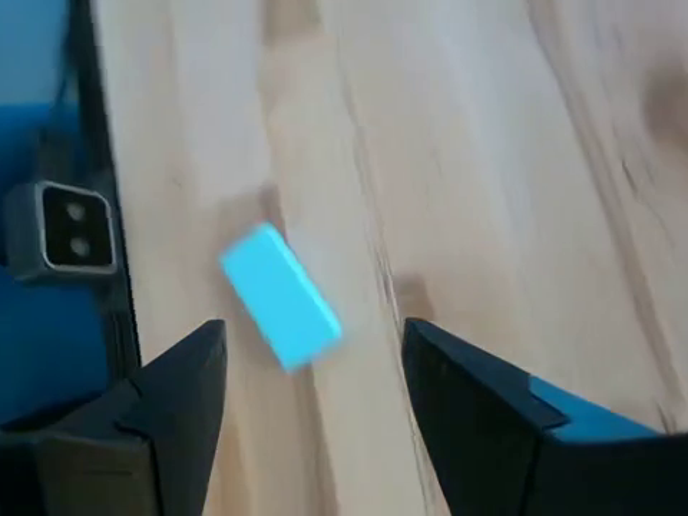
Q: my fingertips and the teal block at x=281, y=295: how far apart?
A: 9.5 centimeters.
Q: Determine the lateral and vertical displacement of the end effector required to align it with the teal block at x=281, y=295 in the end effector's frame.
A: Left by 0.9 centimeters, down by 3.0 centimeters.
